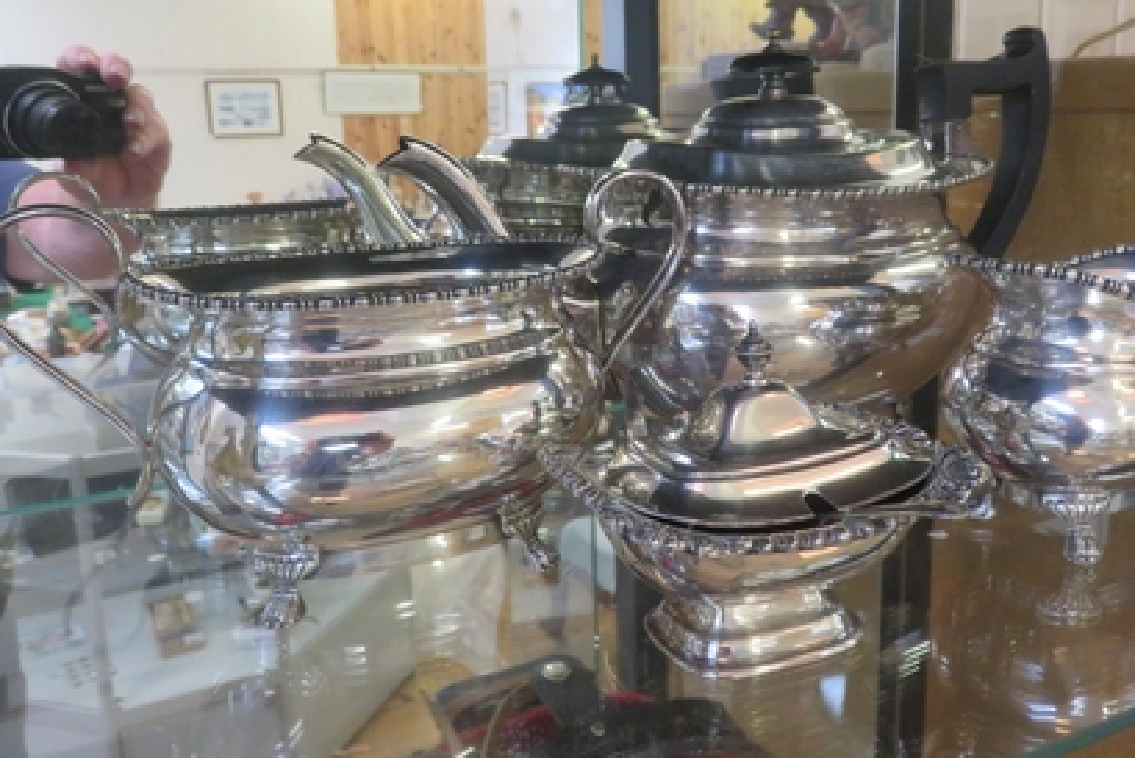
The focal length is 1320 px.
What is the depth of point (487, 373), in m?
0.368
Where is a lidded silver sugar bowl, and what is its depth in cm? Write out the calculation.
Pixel: (761, 515)
Edges: (617, 548), (983, 470)
Size in pixels = sqrt((983 - 617)^2 + (548 - 470)^2) = 374 px
Actual size ≈ 10.7 cm
Distance = focal length * actual size / size in pixels = 1320 * 10.7 / 374 = 37.8 cm
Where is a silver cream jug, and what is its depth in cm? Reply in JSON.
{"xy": [1108, 370], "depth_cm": 41.3}
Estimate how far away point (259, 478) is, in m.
0.350
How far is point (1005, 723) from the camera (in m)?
0.368
